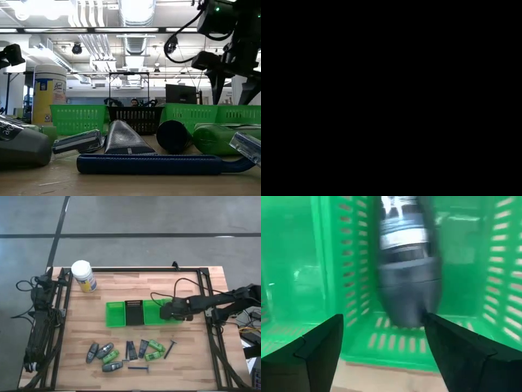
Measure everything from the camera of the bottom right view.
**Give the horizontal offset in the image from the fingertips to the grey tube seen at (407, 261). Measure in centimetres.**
It's 1.2 centimetres right.

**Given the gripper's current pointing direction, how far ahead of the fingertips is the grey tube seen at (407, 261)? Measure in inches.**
Close to 0.5 inches.

